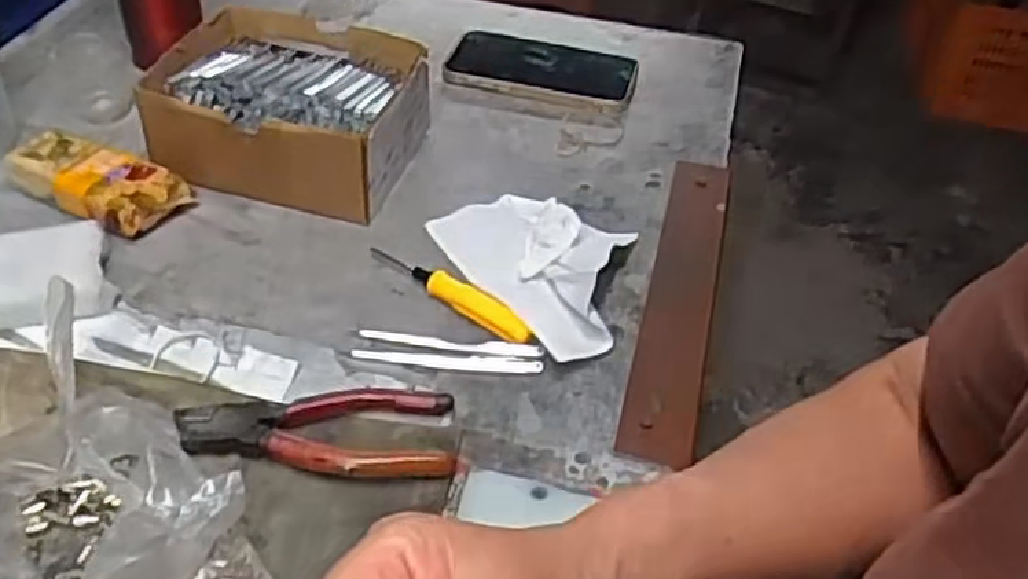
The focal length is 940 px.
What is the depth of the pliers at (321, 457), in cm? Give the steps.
Edges: (173, 412), (451, 412)
True size across the line of sight ~ 13.7 cm
Size in pixels = 451 - 173 = 278 px
Distance from the camera = focal length * true size / size in pixels = 940 * 13.7 / 278 = 46.3 cm
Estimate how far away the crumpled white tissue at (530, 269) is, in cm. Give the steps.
Edges: (429, 235), (638, 235)
True size across the line of sight ~ 12.6 cm
Size in pixels = 638 - 429 = 209 px
Distance from the camera = focal length * true size / size in pixels = 940 * 12.6 / 209 = 56.7 cm
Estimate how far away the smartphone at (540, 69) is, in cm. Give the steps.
Edges: (448, 56), (634, 88)
True size across the line of sight ~ 14.9 cm
Size in pixels = sqrt((634 - 448)**2 + (88 - 56)**2) = 189 px
Distance from the camera = focal length * true size / size in pixels = 940 * 14.9 / 189 = 74.1 cm
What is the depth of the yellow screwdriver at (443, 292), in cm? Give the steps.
Edges: (373, 247), (535, 342)
True size across the line of sight ~ 11.0 cm
Size in pixels = sqrt((535 - 373)**2 + (342 - 247)**2) = 188 px
Distance from the camera = focal length * true size / size in pixels = 940 * 11.0 / 188 = 55.0 cm
